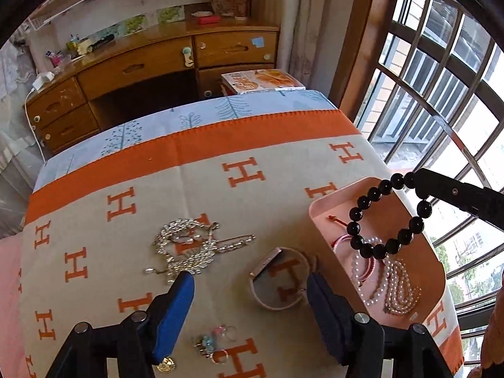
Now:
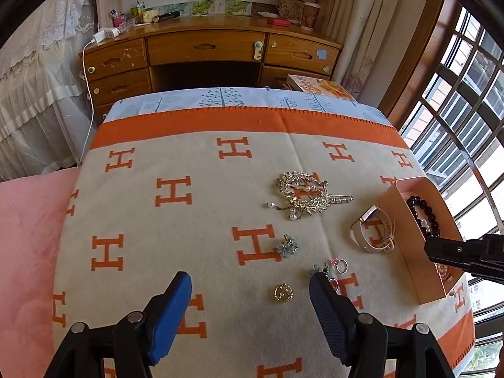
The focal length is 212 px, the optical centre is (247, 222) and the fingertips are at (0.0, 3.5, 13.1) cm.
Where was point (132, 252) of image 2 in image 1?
[58, 325]
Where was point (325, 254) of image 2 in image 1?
[211, 321]
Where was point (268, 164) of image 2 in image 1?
[150, 217]
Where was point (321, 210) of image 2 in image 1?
[203, 266]
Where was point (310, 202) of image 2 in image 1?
[188, 260]
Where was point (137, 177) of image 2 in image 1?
[53, 253]
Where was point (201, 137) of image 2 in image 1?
[96, 198]
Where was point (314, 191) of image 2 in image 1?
[201, 241]
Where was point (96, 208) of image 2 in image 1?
[33, 285]
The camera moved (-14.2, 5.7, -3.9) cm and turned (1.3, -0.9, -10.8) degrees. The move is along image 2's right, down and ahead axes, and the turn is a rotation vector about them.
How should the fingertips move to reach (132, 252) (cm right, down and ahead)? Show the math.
Same point in image 1: (58, 325)
Lens distortion: too large to triangulate
Depth ≈ 20.8 cm
Right of the camera ≈ -12.7 cm
Down from the camera ≈ 3.3 cm
From the fingertips = (right, down, depth) - fingertips = (-12.7, 3.3, 20.8) - (0.0, 3.5, 13.1) = (-12.7, -0.2, 7.7) cm
Is that point where the fingertips would close? no
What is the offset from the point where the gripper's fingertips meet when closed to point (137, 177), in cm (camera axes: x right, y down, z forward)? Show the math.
Same point in image 1: (53, 253)
Lens distortion: too large to triangulate
Depth ≈ 25.4 cm
Right of the camera ≈ -14.8 cm
Down from the camera ≈ -6.0 cm
From the fingertips = (right, down, depth) - fingertips = (-14.8, -6.0, 25.4) - (0.0, 3.5, 13.1) = (-14.8, -9.5, 12.3) cm
Is that point where the fingertips would close? no
